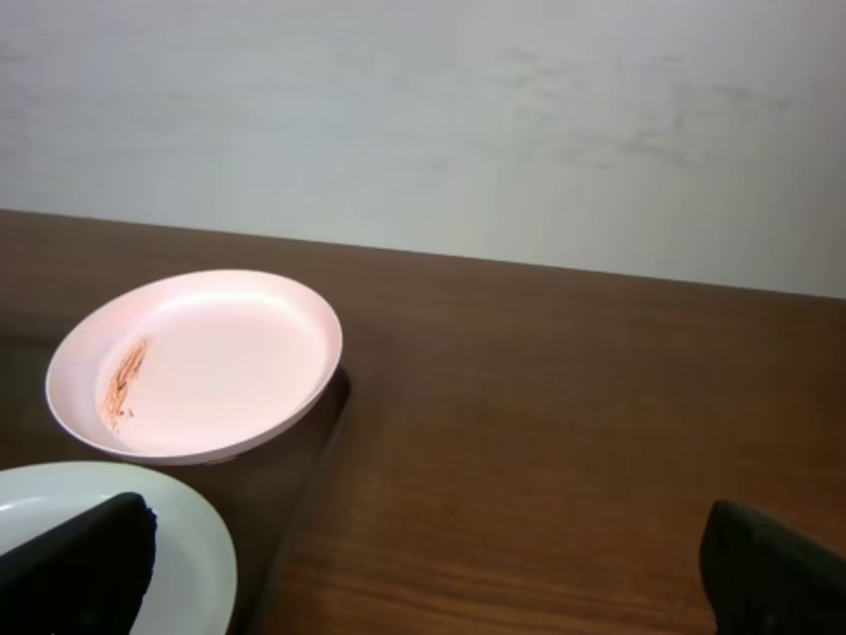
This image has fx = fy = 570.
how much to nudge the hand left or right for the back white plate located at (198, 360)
0.165 metres to the left
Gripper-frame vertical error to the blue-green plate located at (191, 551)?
0.143 metres down
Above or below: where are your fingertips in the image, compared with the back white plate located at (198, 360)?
below
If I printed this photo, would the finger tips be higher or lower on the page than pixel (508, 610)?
higher
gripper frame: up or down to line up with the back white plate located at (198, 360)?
down
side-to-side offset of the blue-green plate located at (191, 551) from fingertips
0.112 metres to the left
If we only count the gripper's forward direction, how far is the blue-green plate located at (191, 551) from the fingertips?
around 0.127 metres
